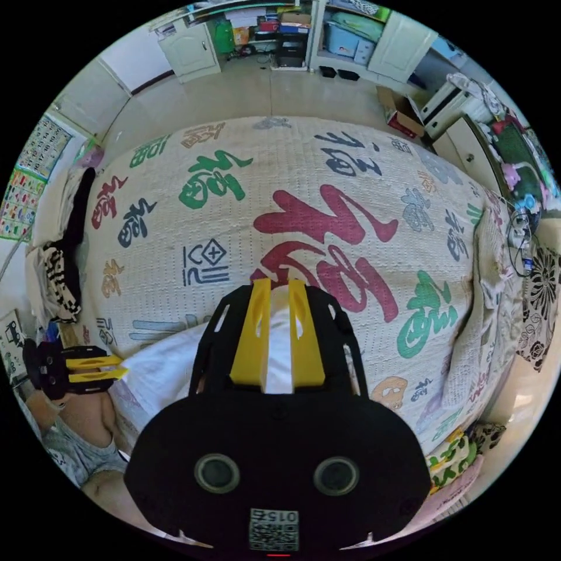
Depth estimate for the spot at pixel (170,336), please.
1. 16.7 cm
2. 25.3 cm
1
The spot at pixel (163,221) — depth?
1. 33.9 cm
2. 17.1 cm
2
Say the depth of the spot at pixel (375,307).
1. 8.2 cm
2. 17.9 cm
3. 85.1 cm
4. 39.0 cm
2
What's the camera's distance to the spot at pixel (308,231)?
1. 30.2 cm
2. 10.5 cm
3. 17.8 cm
3
